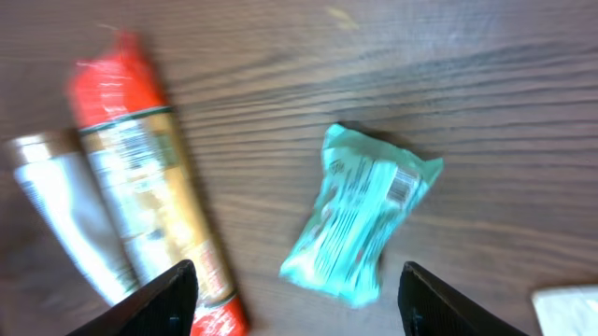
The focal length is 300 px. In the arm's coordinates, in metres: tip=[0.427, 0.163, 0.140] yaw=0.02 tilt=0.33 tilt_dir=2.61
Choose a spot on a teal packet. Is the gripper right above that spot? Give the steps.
Teal packet: pixel (378, 178)
Where the gripper would land: (346, 173)
Gap right in the picture ≈ 0.021 m
Gap up in the picture ≈ 0.000 m
Picture right, in the arm's axes = (cos(yaw), sin(yaw)) = (cos(0.02), sin(0.02)) = (1.000, 0.020)
Picture up, in the arm's axes = (-sin(yaw), cos(yaw)) = (-0.020, 1.000)
Move = gap right × picture right + gap up × picture up = 0.021 × (1.000, 0.020) + 0.000 × (-0.020, 1.000) = (0.021, 0.000) m
New position = tip + move = (0.427, 0.163) + (0.021, 0.000) = (0.448, 0.163) m
Length of the move = √(0.021² + 0.000²) = 0.021 m
Lined up (within 0.02 m)? 0.021 ≥ 0.02, so no
